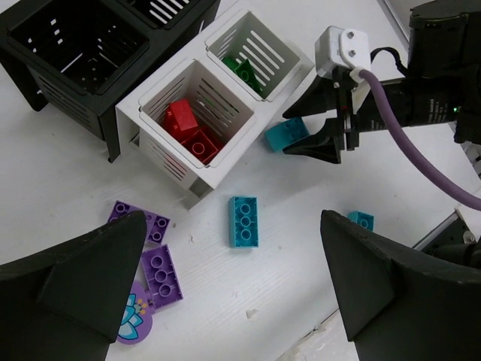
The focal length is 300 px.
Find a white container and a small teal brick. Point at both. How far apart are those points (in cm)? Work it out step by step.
White container: at (224, 104), depth ~ 30.2 cm
Small teal brick: at (243, 208), depth ~ 38.2 cm
Gap across the image ~ 11.4 cm
Depth gap = 38.2 - 30.2 = 8.0 cm
Straight-line distance = sqrt(gap across the image**2 + depth gap**2) = sqrt(11.4**2 + 8.0**2) = 13.9 cm
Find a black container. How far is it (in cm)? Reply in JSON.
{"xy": [74, 56], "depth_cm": 32.3}
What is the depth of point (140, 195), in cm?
35.4
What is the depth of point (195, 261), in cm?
35.9
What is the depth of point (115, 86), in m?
0.243
